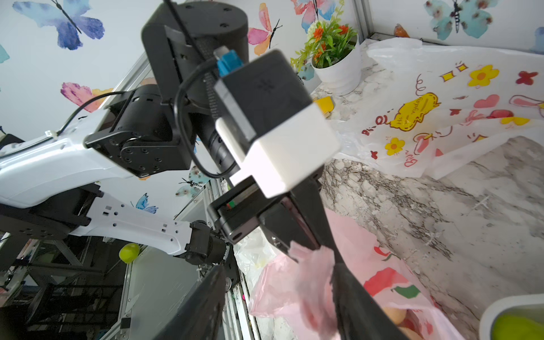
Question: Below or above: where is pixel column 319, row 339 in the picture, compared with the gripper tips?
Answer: Below

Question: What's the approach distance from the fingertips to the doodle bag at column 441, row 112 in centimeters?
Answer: Approx. 27.5 cm

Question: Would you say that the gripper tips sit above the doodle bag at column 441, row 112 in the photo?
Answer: No

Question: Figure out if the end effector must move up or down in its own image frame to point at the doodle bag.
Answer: Up

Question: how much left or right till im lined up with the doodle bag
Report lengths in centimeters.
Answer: Right by 28.8 cm

